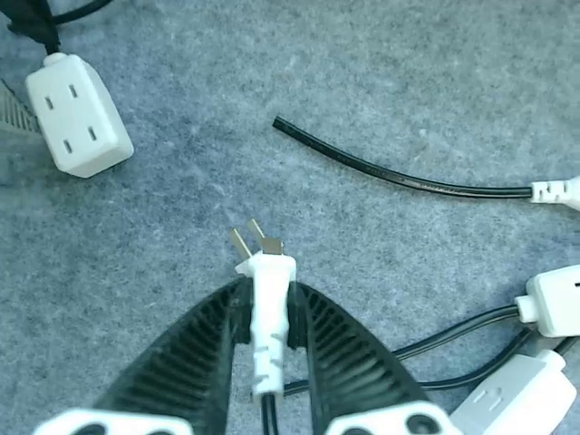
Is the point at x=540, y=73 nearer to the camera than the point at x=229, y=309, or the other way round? The point at x=229, y=309
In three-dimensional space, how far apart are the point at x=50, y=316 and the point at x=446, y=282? ~0.188 m
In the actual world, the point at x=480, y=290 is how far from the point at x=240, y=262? ~0.114 m
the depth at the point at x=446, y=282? ~0.193 m
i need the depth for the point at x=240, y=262 ~0.195 m
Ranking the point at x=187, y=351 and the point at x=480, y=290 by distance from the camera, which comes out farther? The point at x=480, y=290
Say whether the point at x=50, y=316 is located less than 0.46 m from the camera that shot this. Yes
